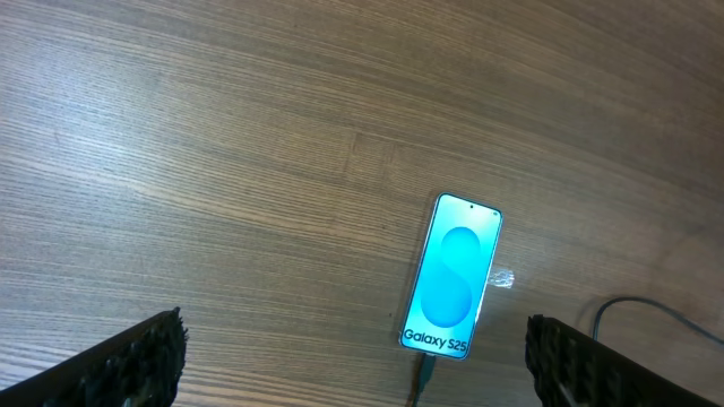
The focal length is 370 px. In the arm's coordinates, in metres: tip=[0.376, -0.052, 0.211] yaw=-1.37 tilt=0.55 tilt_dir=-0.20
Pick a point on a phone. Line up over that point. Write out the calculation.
Phone: at (466, 222)
Where the gripper would land: (299, 253)
Offset right in the picture ≈ 0.155 m
Offset up in the picture ≈ 0.029 m
Picture right, in the arm's axes = (cos(yaw), sin(yaw)) = (cos(-1.37), sin(-1.37)) = (0.199, -0.980)
Picture up, in the arm's axes = (-sin(yaw), cos(yaw)) = (0.980, 0.199)
Move = offset right * picture right + offset up * picture up = 0.155 * (0.199, -0.980) + 0.029 * (0.980, 0.199) = (0.059, -0.146) m
Goal = tip + move = (0.376, -0.052) + (0.059, -0.146) = (0.435, -0.198) m
Length of the move = sqrt(0.059^2 + (-0.146)^2) = 0.157 m
Lined up already (within 0.02 m)? 0.157 >= 0.02, so no
